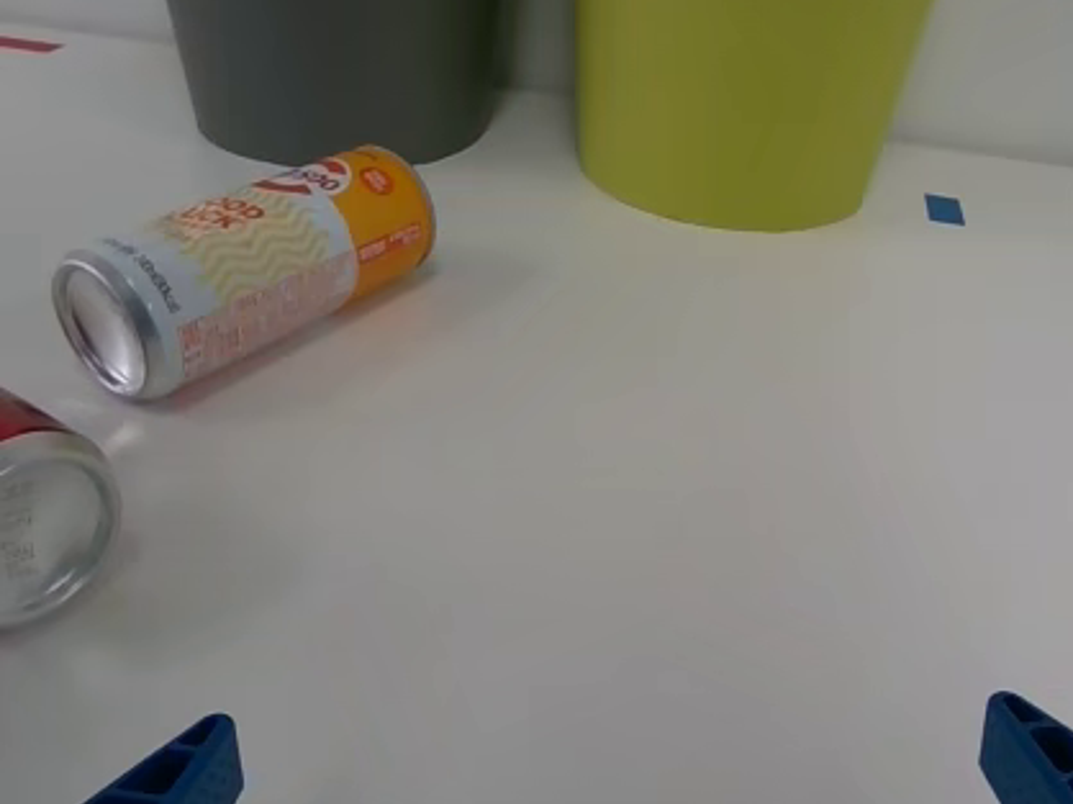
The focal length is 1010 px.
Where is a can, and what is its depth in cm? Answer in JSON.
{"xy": [165, 304], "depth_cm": 30.9}
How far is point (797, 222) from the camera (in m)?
0.499
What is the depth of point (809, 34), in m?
0.436
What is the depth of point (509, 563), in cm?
29.0
